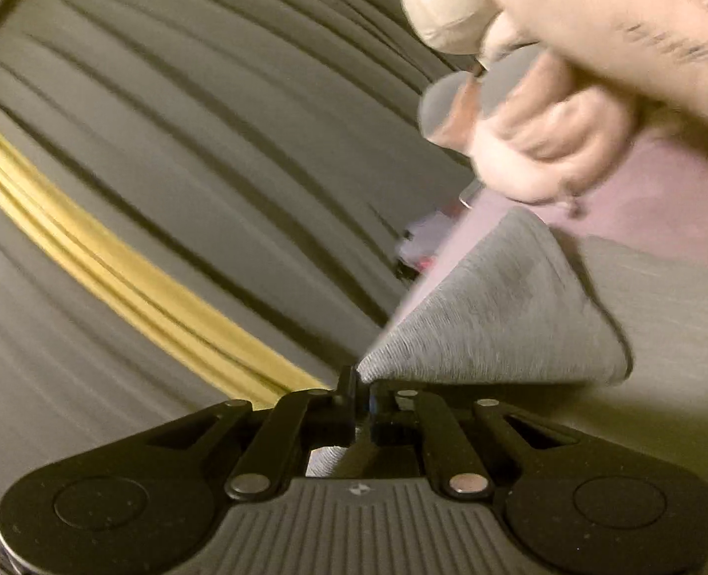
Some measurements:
1. Along the optical axis, what's the offset from the spot at (499, 41) to the spot at (341, 299)? [centimetres] Round it. Format: JSON
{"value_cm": 101}
2. How far off is the spot at (159, 146) from whoever took this picture? [centimetres] Round it. Format: JSON
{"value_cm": 107}
3. From the camera's point of view, is the spot at (150, 266) more than 49 centimetres away? Format: JSON
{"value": true}
4. checking depth order, the spot at (246, 94) or the spot at (479, 5) nearer the camera? Format: JSON
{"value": "spot at (479, 5)"}
